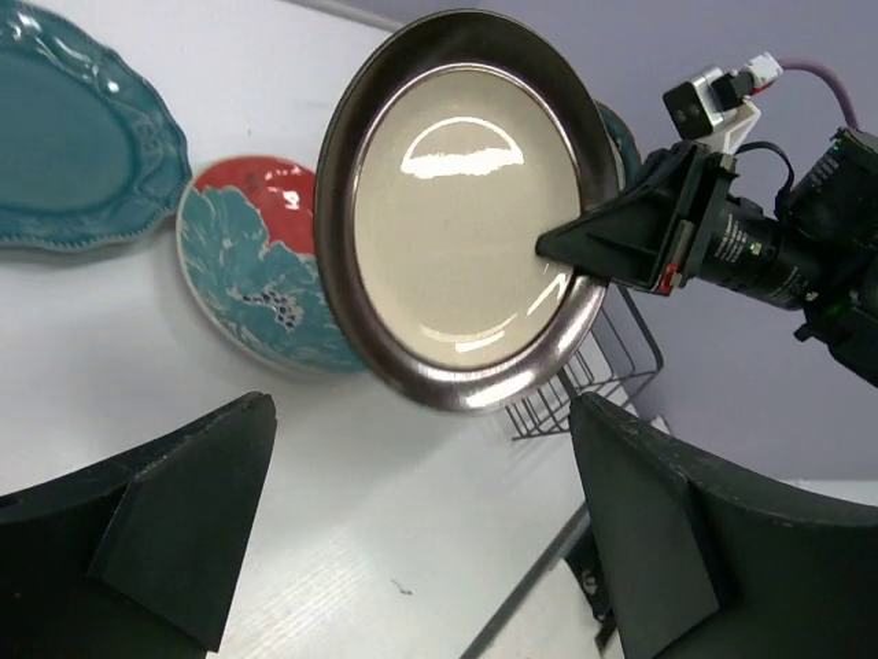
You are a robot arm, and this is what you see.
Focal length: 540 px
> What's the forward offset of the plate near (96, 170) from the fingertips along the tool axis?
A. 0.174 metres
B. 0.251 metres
B. 0.251 metres
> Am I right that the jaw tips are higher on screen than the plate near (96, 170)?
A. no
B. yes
A. no
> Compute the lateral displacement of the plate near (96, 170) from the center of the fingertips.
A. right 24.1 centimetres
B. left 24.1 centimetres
B. left 24.1 centimetres
